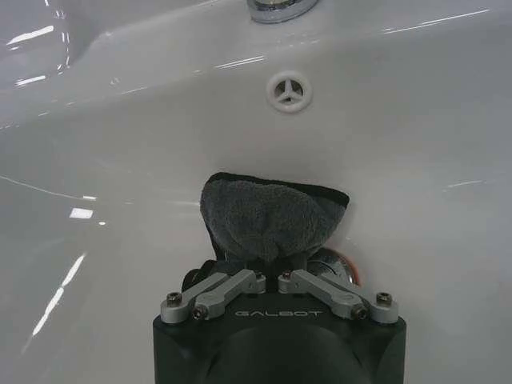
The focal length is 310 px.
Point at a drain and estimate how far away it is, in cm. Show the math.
Location: (289, 90)
Opposite edges: (266, 92), (311, 92)
Size in the image = 311 - 266 = 45 px
Physical size ≈ 2.8 cm
Depth = focal length × physical size / size in the image = 310 × 2.8 / 45 = 19.3 cm
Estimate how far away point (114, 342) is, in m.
0.25
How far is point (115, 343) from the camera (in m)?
0.25
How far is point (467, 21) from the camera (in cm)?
15.8
